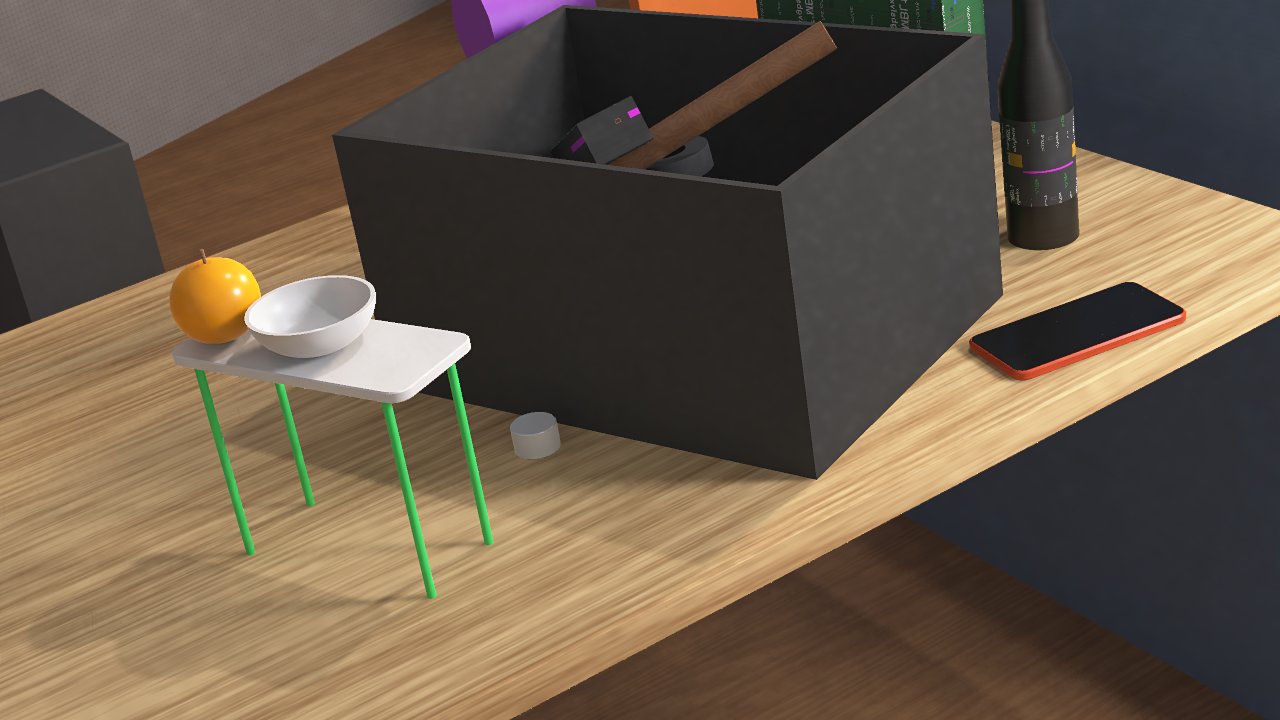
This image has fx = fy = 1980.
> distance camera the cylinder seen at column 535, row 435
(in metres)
The cylinder seen at column 535, row 435 sits about 1.46 m away.
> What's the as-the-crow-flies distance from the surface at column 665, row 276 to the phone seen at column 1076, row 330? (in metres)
0.34 m or so.
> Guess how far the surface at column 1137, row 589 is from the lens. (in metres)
Roughly 2.17 m from the viewpoint.
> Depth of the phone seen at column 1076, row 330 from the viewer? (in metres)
The phone seen at column 1076, row 330 sits about 1.51 m away.
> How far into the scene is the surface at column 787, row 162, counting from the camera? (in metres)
It's about 1.65 m away.
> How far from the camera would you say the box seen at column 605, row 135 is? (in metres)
1.50 m, roughly.
